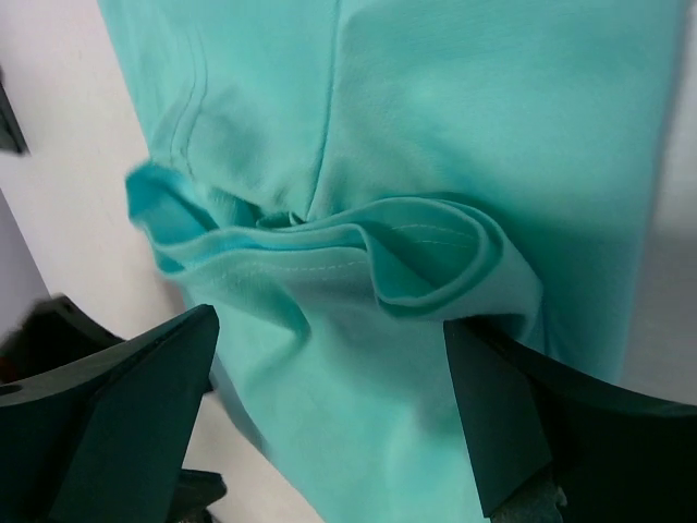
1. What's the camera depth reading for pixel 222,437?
The camera is 38.0cm from pixel 222,437.
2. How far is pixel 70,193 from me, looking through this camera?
Roughly 38.9cm from the viewpoint.
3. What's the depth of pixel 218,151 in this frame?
Estimated at 18.7cm.
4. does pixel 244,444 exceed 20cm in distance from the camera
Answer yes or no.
Yes.
